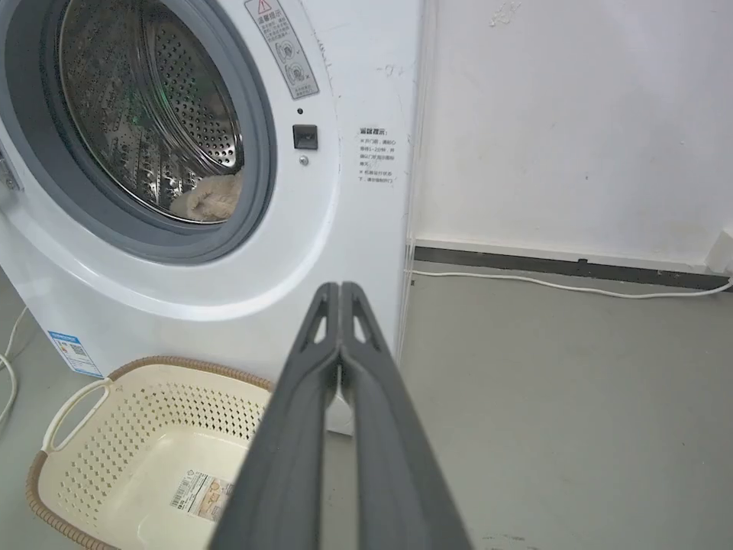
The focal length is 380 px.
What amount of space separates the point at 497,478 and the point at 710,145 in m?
0.738

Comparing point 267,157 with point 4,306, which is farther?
point 4,306

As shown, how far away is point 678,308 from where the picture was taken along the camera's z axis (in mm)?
864

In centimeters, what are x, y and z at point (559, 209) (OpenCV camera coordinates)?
(42.6, -14.6, 86.7)

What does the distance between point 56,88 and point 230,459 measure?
1.889ft

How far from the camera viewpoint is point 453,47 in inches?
28.43

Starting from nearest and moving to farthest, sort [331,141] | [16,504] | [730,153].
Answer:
1. [331,141]
2. [16,504]
3. [730,153]

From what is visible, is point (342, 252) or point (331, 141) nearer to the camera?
point (331, 141)

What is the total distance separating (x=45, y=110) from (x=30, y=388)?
0.558 m

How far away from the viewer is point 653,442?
0.620 m

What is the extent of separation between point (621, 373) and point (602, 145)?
0.443 m

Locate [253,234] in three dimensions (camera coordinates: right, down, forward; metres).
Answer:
(-0.129, -0.047, 0.413)

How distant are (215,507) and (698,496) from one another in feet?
2.260

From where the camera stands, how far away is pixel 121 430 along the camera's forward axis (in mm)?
528

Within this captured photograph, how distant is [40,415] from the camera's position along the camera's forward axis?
616mm

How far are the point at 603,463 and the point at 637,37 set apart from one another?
0.712 metres

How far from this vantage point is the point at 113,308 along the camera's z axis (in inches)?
20.08

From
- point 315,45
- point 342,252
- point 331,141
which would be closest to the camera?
point 315,45

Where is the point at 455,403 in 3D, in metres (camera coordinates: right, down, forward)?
(0.154, 0.225, 0.671)

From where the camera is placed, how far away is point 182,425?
23.43 inches

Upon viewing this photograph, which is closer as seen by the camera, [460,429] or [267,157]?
[267,157]

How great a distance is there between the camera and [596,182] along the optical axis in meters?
0.819

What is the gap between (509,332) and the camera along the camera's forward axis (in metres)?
0.806
